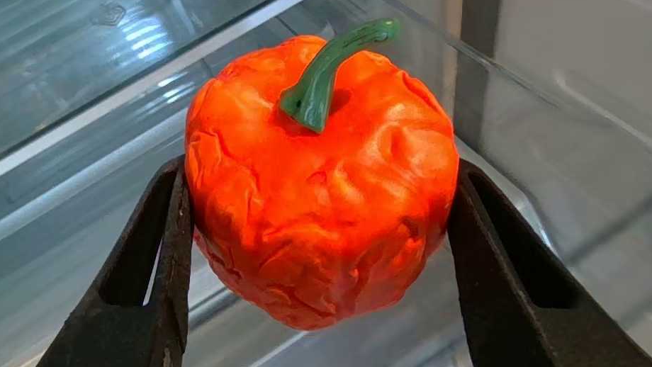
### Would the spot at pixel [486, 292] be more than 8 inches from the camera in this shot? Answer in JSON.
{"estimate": false}

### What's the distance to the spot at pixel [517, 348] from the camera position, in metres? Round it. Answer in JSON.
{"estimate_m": 0.08}

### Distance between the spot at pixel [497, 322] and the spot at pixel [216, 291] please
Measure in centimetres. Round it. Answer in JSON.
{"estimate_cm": 28}

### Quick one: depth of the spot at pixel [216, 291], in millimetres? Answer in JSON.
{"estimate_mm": 340}

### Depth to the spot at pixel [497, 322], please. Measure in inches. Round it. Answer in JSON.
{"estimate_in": 3}

